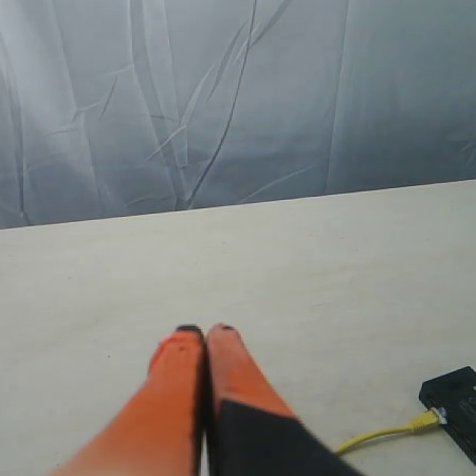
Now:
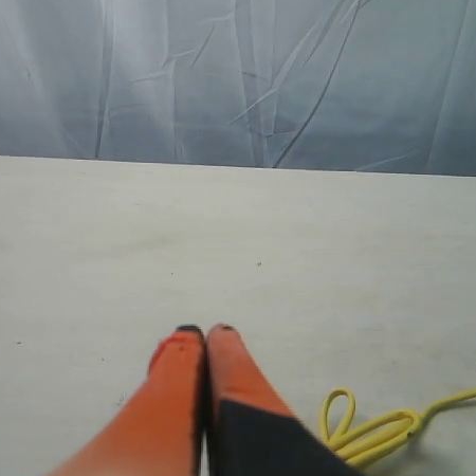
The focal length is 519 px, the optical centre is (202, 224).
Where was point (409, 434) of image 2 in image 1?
out of view
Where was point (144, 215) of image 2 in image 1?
[77, 290]
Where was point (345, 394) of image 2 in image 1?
hidden
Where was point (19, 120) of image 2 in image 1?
out of view
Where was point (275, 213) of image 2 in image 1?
[196, 266]
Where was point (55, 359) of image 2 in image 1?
[18, 472]
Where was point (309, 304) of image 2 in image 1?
hidden
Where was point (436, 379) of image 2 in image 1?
[332, 427]
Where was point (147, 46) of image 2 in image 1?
[54, 104]
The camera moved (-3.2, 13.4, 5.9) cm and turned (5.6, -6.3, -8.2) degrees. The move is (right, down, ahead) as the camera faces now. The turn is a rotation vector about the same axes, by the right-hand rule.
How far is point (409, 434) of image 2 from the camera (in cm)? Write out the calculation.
Same point in image 1: out of view, so can't triangulate
Estimated depth ≈ 31.3 cm
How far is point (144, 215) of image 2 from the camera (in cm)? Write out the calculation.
Same point in image 1: (77, 290)
Lens distortion: small
Without the rotation = (77, 290) rotated by (-5.6, 6.3, 8.2) degrees = (123, 326)
Shift in y = 326 − 215 = 111 px
Pixels from centre = 326 − 224 = 102 px
Depth = (focal length × move down − pixels from centre × move ahead) ÷ shift = (519 × 13.4 − 102 × 5.9) ÷ 111 = (6954.6 − 601.8) ÷ 111 = 6352.8 ÷ 111 = 57.2 cm
